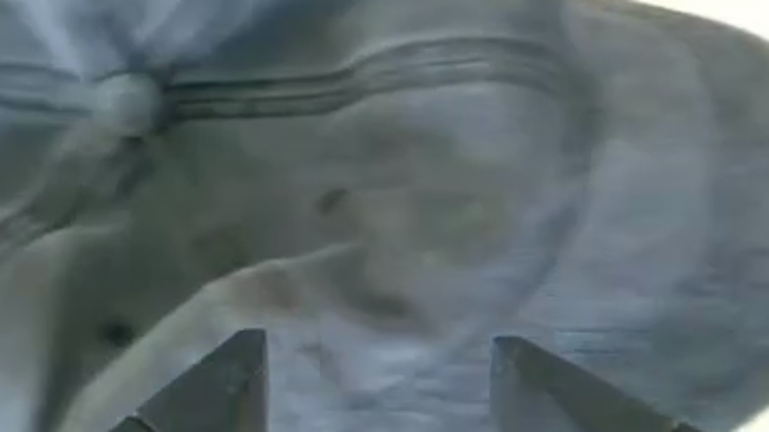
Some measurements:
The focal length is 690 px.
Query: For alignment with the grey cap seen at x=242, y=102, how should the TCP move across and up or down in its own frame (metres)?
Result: left: 0.04 metres, then up: 0.02 metres
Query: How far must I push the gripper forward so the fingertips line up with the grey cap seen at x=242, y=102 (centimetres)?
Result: 13 centimetres
